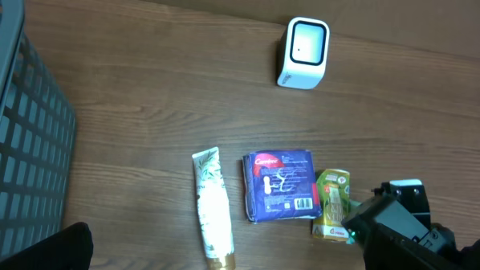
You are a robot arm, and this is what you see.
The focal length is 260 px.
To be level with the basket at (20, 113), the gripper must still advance 0.195 metres.
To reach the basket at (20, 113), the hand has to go left.
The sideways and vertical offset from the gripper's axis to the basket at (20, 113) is 0.222 metres to the left and 0.020 metres down.
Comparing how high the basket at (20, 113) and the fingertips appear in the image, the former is higher.
